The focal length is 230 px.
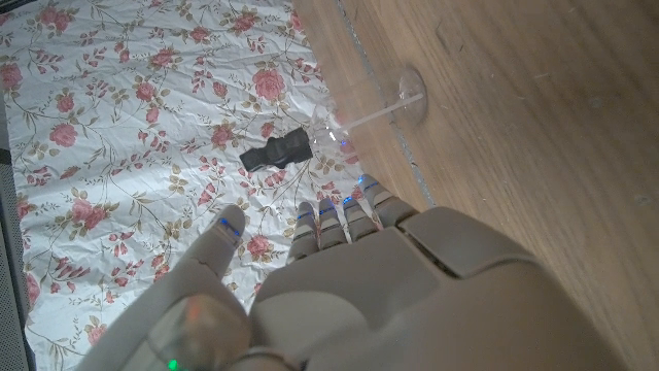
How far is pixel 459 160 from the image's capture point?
0.700ft

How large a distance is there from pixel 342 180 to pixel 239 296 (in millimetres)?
326

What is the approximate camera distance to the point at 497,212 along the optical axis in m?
0.192

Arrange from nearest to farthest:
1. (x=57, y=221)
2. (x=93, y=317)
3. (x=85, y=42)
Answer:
(x=93, y=317), (x=57, y=221), (x=85, y=42)

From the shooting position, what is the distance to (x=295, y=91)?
1.995 feet

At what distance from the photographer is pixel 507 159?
0.538ft

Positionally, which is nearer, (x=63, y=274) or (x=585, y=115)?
(x=585, y=115)

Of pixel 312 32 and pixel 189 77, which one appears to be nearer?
pixel 312 32

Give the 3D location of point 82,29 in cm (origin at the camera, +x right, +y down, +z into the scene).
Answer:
(-69.3, -42.6, 66.3)

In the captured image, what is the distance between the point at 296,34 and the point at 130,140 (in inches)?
20.01

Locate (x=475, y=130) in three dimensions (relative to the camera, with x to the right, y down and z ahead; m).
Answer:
(0.119, -0.044, 0.182)

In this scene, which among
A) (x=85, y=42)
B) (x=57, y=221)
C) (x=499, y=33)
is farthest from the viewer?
(x=85, y=42)

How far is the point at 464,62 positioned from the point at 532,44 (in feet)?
0.157

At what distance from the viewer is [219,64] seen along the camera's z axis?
62.2cm

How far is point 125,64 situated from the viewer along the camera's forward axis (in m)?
0.632

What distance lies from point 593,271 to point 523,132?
0.085 meters

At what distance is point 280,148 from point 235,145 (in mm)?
426

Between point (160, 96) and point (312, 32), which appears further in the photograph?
point (160, 96)

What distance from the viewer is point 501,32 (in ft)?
0.446

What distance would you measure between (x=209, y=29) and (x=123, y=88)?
271 millimetres

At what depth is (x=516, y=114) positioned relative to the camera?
146 mm

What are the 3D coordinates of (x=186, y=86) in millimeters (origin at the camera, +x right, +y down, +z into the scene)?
(-364, -255, 610)

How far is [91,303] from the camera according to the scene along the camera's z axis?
0.497m
